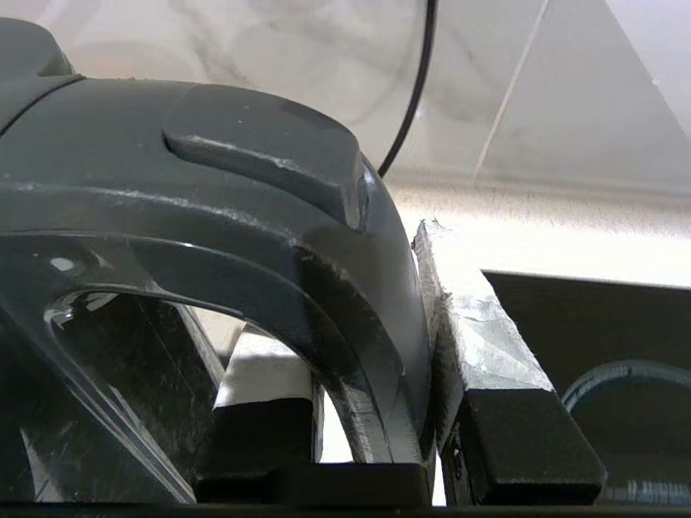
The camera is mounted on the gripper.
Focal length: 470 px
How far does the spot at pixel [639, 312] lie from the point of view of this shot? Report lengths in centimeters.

Depth: 41.7 centimeters.

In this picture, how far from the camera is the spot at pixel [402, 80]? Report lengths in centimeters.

It's roughly 34.0 centimeters from the lens.

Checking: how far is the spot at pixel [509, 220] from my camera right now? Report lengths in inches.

17.6 inches or so.

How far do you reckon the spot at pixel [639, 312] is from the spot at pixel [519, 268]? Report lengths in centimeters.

It's about 10.7 centimeters.

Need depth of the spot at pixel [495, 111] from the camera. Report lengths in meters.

That's 0.360 meters.

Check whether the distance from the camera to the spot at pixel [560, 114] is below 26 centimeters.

No.

